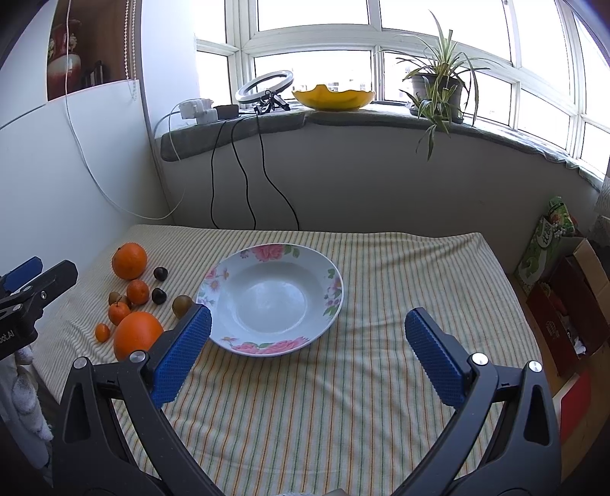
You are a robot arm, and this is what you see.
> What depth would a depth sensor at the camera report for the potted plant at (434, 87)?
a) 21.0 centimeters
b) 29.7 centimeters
b) 29.7 centimeters
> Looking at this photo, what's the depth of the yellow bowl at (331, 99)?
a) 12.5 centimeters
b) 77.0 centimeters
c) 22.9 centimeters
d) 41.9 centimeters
d) 41.9 centimeters
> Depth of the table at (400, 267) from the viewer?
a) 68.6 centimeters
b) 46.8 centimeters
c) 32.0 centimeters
c) 32.0 centimeters
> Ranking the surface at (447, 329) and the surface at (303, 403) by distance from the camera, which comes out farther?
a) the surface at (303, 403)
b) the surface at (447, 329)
b) the surface at (447, 329)
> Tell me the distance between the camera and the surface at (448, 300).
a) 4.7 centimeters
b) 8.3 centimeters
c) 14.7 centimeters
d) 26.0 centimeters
d) 26.0 centimeters
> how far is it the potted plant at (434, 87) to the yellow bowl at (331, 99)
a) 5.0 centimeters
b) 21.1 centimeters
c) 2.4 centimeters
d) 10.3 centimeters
b) 21.1 centimeters
